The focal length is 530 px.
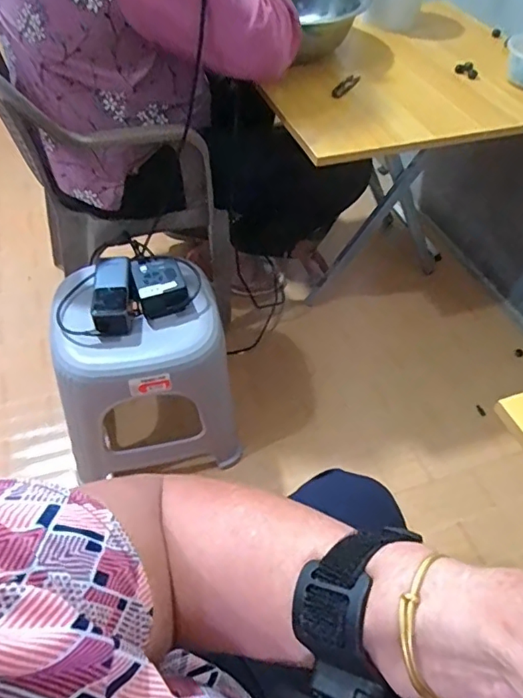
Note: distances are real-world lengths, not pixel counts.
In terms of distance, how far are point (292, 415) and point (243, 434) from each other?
0.104 metres

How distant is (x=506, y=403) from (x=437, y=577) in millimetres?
332

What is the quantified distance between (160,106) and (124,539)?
757 mm

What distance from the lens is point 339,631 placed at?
0.664 ft

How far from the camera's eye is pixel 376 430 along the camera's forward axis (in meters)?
1.006

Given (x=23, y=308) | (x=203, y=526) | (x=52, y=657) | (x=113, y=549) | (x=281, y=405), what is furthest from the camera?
(x=23, y=308)

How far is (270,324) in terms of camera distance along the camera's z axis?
1.164 metres

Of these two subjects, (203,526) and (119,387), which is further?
(119,387)

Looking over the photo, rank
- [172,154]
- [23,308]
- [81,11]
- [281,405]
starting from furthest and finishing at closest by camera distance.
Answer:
1. [23,308]
2. [281,405]
3. [172,154]
4. [81,11]

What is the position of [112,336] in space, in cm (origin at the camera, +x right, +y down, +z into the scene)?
(-21.6, -1.9, 76.5)

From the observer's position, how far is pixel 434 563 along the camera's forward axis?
198 millimetres

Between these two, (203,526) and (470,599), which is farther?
(203,526)

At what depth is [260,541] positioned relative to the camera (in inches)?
9.69

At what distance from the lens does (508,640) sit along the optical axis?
6.42 inches

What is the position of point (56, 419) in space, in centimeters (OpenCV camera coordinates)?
(-39.4, 13.6, 101.2)

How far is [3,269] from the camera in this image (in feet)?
4.146

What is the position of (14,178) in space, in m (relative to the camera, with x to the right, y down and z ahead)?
(-0.680, -0.470, 1.448)

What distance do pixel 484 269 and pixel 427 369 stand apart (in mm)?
312

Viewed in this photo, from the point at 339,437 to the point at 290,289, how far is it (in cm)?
41.0

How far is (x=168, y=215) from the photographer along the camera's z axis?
91.3 cm

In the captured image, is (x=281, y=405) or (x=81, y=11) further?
(x=281, y=405)

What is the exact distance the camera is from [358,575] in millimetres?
211

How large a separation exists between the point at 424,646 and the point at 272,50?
2.496ft
